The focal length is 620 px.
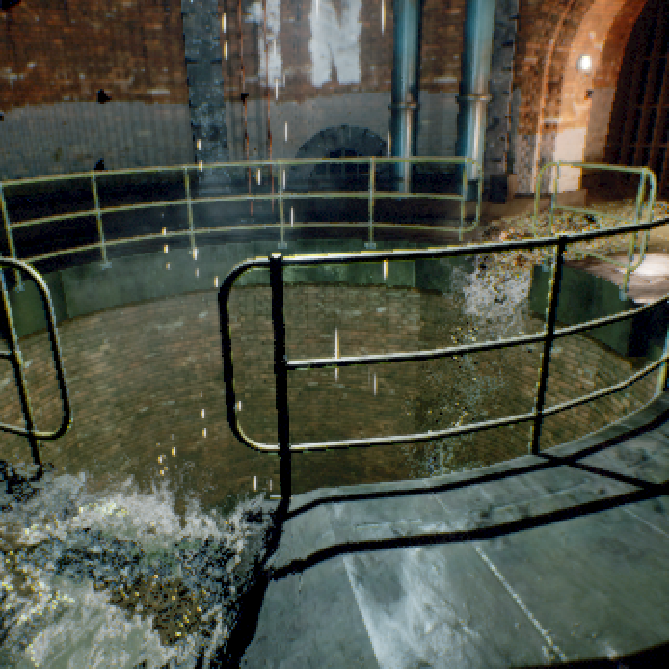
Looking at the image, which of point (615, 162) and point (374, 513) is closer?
point (374, 513)

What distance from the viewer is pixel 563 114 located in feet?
37.8

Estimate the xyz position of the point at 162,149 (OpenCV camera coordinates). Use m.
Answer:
(-3.47, -3.66, 12.41)

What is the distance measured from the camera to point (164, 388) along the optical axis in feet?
34.3

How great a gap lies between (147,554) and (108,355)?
156 inches

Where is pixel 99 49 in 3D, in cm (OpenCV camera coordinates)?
(-435, -519, 1142)

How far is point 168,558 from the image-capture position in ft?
37.1

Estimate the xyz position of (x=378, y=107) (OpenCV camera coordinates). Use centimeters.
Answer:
(82, -444, 1265)

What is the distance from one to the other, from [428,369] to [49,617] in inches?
326

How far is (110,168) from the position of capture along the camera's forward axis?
39.5 feet

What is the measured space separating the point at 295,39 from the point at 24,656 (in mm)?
12154

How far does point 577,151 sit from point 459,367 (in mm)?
4956

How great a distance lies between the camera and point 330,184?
1312cm

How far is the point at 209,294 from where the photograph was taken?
1035 centimetres

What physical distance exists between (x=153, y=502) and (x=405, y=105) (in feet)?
28.4

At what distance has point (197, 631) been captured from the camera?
2772mm

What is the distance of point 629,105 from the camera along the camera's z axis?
13276mm

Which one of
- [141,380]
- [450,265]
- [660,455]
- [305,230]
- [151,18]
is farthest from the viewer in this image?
[151,18]

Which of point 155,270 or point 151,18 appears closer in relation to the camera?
point 155,270

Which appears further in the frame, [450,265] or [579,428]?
[450,265]

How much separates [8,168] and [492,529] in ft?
36.2

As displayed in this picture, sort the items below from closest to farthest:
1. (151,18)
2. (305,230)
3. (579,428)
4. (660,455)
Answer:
(660,455) < (579,428) < (305,230) < (151,18)

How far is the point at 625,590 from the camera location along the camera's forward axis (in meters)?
2.51
